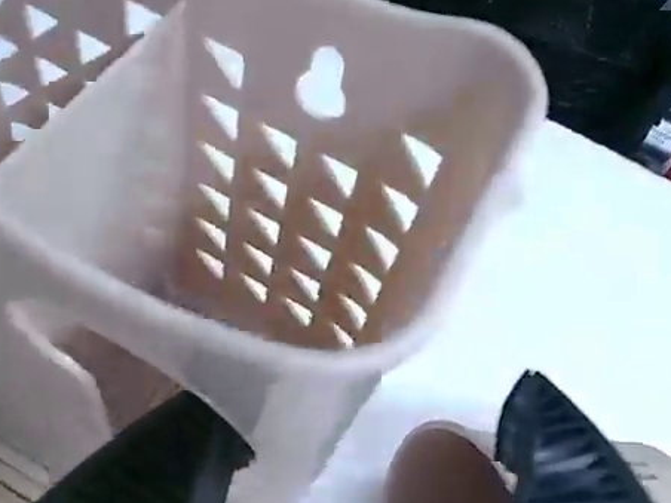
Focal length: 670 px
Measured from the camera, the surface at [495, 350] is 292 mm away.
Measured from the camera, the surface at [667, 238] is 366 mm away.
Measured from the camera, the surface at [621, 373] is 306 mm away.
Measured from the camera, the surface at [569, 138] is 389 mm away.
